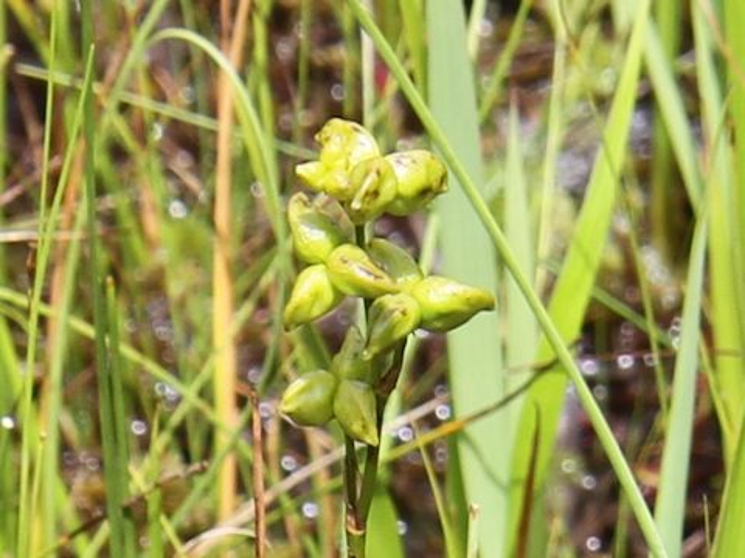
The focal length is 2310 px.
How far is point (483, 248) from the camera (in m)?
0.263
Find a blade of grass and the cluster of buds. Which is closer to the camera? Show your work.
Blade of grass: at (523, 253), depth: about 27.8 cm
Cluster of buds: at (362, 273), depth: about 19.8 cm
Comparison: 19.8 < 27.8
Answer: cluster of buds
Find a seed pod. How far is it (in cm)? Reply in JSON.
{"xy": [449, 303], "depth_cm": 20.1}
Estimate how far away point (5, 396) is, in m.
0.281
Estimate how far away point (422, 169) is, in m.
0.201
